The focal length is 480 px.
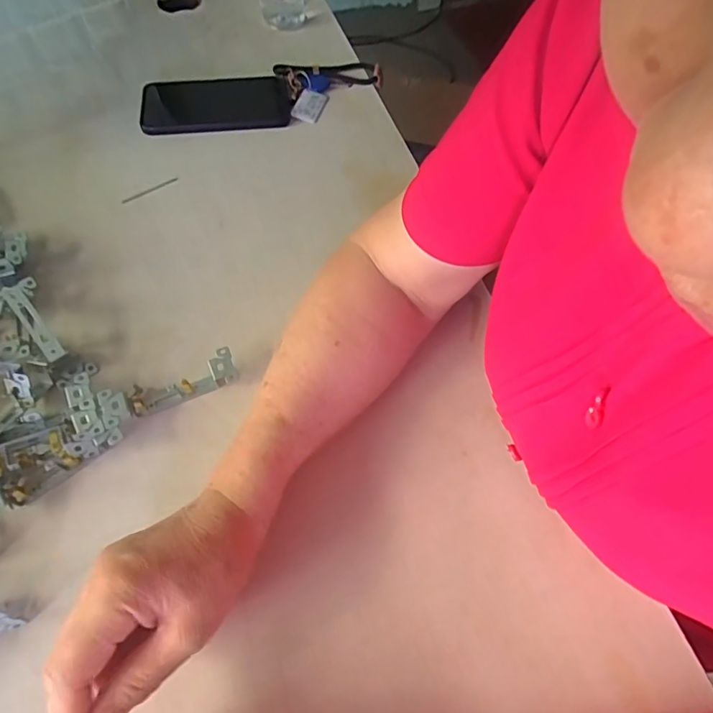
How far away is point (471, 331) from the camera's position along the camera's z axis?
44.2cm

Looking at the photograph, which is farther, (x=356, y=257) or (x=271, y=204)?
(x=271, y=204)

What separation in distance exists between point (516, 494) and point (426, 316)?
159 millimetres

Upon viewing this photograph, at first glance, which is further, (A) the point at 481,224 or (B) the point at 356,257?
(B) the point at 356,257

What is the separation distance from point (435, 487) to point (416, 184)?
0.227m

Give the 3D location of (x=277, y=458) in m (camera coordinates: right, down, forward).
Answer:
(-0.053, 0.068, 0.323)

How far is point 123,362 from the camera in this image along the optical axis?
16.47 inches

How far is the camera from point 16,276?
0.423m

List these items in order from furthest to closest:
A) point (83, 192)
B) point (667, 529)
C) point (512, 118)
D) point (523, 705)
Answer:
point (83, 192) → point (523, 705) → point (512, 118) → point (667, 529)

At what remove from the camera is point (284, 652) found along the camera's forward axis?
0.322 metres

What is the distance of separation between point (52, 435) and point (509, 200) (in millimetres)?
363

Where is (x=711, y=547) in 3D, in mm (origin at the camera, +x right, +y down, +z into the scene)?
(157, 84, 214)

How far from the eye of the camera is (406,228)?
0.343 m

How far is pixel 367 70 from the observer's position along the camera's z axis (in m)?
0.603

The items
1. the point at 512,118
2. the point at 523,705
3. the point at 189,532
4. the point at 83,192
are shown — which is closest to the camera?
the point at 512,118

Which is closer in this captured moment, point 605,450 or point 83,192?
point 605,450

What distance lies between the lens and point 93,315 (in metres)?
0.441

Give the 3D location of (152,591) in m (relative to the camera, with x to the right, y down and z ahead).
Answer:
(-0.110, 0.127, 0.262)

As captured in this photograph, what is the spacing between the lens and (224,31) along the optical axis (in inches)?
25.94

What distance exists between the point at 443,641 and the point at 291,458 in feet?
0.539

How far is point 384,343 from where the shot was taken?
0.377 m

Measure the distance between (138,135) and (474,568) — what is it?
0.564 meters

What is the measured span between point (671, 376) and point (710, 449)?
34mm
